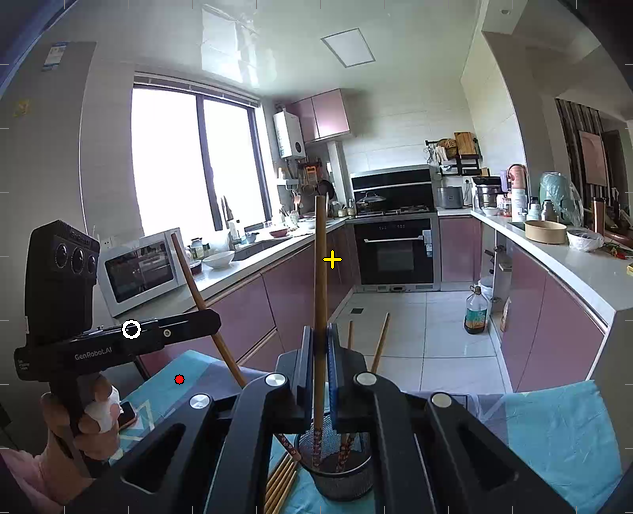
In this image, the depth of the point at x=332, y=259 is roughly 210.3 centimetres.
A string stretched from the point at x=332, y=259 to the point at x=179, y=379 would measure 175.4 centimetres.
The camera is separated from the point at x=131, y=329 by 10.4 centimetres.
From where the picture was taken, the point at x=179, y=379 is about 44.3 centimetres away.
